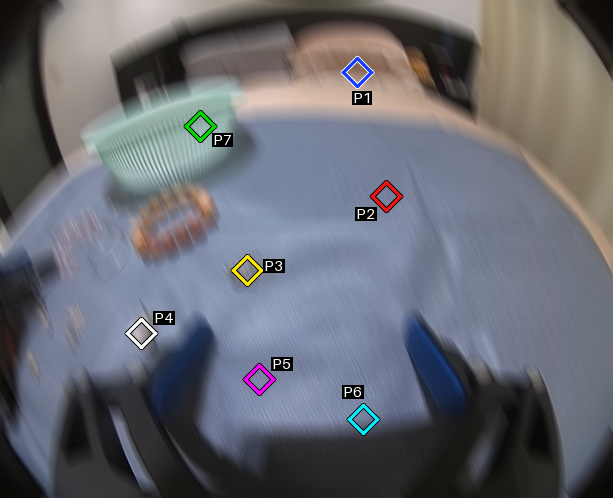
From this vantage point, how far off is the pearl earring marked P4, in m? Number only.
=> 0.095
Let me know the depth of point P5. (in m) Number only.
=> 0.089
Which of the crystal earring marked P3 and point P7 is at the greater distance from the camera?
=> point P7
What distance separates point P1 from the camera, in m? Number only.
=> 0.970
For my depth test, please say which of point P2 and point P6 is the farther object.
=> point P2
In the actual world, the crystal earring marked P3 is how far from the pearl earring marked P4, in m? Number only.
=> 0.070
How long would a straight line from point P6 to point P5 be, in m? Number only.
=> 0.046
